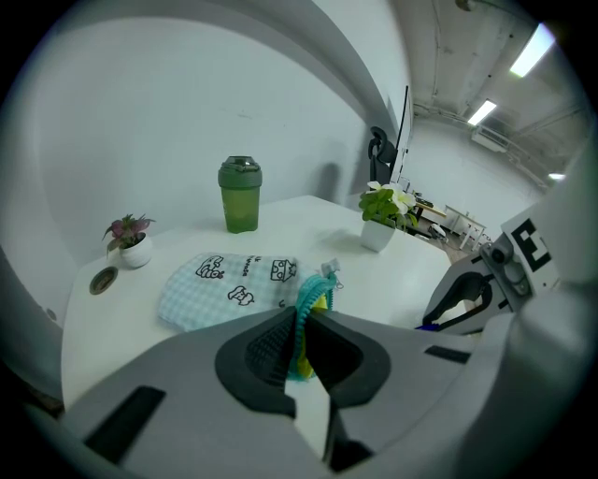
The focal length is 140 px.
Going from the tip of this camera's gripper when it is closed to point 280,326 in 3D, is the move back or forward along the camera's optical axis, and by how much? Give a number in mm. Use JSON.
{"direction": "back", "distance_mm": 29}

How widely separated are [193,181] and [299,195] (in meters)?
0.499

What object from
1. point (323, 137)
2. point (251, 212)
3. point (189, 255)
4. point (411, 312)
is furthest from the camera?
point (323, 137)

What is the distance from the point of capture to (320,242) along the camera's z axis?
0.307 m

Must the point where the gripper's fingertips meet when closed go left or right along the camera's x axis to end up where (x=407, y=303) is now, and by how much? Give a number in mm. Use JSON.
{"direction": "right", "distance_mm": 170}

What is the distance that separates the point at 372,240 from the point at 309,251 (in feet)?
0.470

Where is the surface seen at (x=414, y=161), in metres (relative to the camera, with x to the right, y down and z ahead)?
(3.262, -2.125, 2.972)

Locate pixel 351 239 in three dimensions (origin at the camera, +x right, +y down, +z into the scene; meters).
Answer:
(0.134, 0.006, 0.334)

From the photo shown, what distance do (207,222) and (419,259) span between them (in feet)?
1.794

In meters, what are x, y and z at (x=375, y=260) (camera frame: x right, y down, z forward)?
(0.164, 0.048, 0.273)

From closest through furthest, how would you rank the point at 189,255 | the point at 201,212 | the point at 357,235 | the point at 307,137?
1. the point at 189,255
2. the point at 357,235
3. the point at 201,212
4. the point at 307,137

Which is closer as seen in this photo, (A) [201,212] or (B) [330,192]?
(A) [201,212]

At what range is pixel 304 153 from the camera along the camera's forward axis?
24.28 inches

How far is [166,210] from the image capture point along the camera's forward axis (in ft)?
1.007

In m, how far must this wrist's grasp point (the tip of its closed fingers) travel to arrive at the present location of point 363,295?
0.128

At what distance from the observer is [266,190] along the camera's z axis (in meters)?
0.557

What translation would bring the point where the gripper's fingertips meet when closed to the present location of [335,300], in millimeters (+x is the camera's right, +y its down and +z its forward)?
(45, 34, 72)

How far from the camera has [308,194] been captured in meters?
0.782

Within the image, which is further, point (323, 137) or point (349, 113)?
point (349, 113)

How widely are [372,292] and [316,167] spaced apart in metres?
0.709

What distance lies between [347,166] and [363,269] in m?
1.005

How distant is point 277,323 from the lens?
0.259ft

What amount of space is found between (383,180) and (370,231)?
1.995 feet

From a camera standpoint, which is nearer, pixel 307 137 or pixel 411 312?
pixel 411 312

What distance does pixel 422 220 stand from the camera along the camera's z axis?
3.021m

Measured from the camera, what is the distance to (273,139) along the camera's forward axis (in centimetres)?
46.7

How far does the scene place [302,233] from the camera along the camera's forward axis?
331 mm
